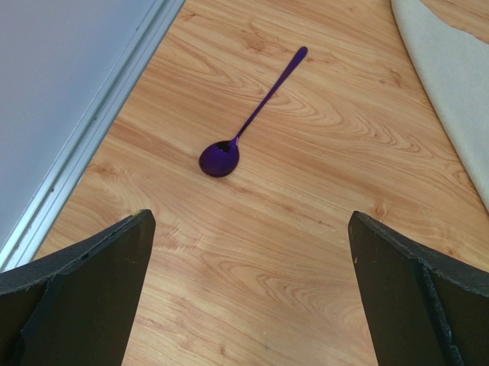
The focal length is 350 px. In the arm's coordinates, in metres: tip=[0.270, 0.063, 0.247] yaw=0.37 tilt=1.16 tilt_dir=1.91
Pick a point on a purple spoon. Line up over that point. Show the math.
Purple spoon: pixel (259, 107)
Going straight down, the gripper lands at: (236, 254)
Error right in the image ≈ 0.024 m
Error up in the image ≈ 0.172 m
Image right, in the arm's axes = (cos(yaw), sin(yaw)) = (cos(0.37), sin(0.37)) = (0.932, 0.362)
Image up, in the arm's axes = (-sin(yaw), cos(yaw)) = (-0.362, 0.932)
Move = error right * image right + error up * image up = 0.024 * (0.932, 0.362) + 0.172 * (-0.362, 0.932) = (-0.040, 0.169) m
New position = tip + move = (0.270, 0.063) + (-0.040, 0.169) = (0.230, 0.232) m
Distance to move = sqrt((-0.040)^2 + 0.169^2) = 0.174 m
Lined up to begin with (within 0.02 m)? 0.174 >= 0.02, so no
